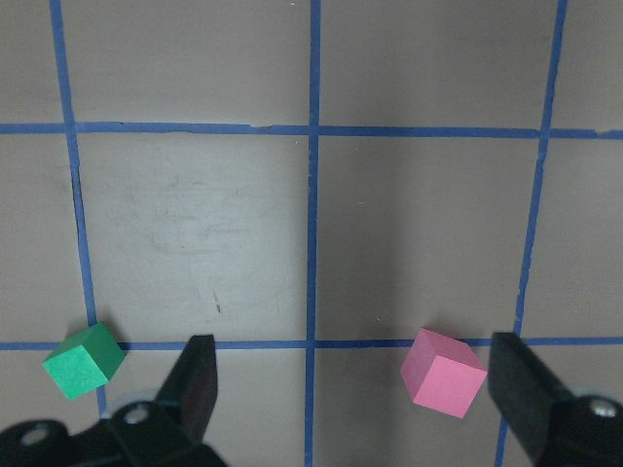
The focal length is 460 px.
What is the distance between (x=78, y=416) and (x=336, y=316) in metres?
0.32

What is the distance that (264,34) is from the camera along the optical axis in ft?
1.42

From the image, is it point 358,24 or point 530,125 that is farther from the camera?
point 530,125

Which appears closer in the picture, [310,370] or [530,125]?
[530,125]

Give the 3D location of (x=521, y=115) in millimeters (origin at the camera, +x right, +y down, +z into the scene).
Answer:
(206, -119, 464)

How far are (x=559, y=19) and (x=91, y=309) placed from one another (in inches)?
22.28

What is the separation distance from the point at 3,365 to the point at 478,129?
578 mm

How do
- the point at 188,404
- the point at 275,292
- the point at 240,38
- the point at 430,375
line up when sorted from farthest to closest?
the point at 275,292 > the point at 430,375 > the point at 240,38 > the point at 188,404

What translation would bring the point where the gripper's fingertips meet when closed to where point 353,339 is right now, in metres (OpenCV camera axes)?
(0.028, 0.083, 0.361)

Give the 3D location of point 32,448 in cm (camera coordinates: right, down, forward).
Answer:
(-5.6, 4.2, 8.9)

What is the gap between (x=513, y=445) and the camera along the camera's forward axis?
57.0 cm

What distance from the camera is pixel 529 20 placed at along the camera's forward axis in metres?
0.44

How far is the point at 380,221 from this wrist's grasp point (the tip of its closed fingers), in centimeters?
33.4

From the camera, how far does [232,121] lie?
0.45 m

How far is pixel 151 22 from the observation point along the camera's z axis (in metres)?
0.42

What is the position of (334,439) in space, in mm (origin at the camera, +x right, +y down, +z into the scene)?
(18, 252, 554)

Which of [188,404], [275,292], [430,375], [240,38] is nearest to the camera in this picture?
[188,404]

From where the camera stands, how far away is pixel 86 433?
103mm

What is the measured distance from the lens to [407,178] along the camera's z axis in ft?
1.56

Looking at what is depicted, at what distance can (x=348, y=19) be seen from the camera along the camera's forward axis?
0.43 metres

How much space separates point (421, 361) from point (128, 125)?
386 mm

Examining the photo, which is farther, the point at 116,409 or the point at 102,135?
the point at 116,409

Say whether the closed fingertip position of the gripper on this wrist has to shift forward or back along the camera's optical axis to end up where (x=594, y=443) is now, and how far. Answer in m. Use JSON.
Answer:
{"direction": "back", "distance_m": 0.072}

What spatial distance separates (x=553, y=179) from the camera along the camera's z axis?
0.48 m

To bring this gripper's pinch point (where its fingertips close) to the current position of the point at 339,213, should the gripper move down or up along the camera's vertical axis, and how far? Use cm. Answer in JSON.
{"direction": "up", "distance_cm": 5.8}

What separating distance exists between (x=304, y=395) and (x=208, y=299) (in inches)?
6.36

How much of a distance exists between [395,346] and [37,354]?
0.40 metres
